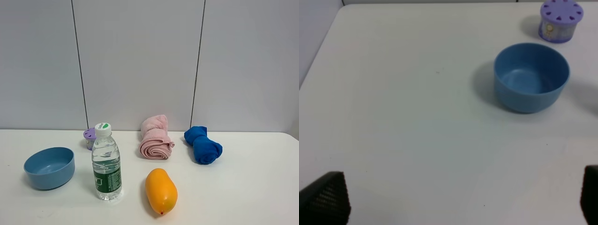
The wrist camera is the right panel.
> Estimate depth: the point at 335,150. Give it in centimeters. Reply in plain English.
The z-distance from the camera to the point at 335,150 is 42.1 cm.
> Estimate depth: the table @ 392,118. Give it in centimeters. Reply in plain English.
The z-distance from the camera to the table @ 392,118 is 45.4 cm.
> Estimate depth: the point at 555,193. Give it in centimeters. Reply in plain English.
The z-distance from the camera to the point at 555,193 is 36.3 cm.
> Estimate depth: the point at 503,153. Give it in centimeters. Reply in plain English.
The z-distance from the camera to the point at 503,153 is 40.3 cm.
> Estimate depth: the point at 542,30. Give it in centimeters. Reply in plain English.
The z-distance from the camera to the point at 542,30 is 54.2 cm.
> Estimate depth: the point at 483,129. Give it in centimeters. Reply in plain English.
The z-distance from the camera to the point at 483,129 is 43.0 cm.
